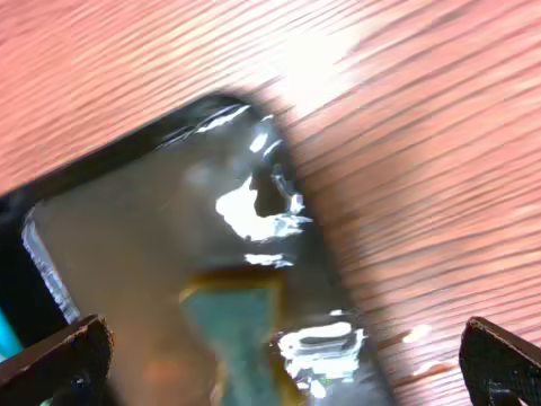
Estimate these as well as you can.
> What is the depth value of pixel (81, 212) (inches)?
Depth: 9.0 in.
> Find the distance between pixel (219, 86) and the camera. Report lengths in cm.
20.4 cm from the camera.
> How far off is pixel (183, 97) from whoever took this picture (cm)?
Its depth is about 20.8 cm.
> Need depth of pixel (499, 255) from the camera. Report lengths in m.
0.201 m.
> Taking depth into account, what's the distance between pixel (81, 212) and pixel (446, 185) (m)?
They're about 0.215 m apart.
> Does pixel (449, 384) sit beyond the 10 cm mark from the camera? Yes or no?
Yes.
